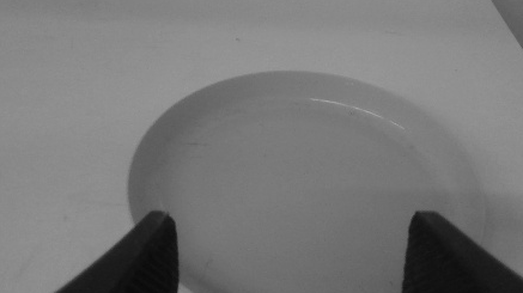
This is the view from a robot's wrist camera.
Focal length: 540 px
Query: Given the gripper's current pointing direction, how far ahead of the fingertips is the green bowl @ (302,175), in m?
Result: 0.180 m
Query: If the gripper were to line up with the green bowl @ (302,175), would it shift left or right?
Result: right
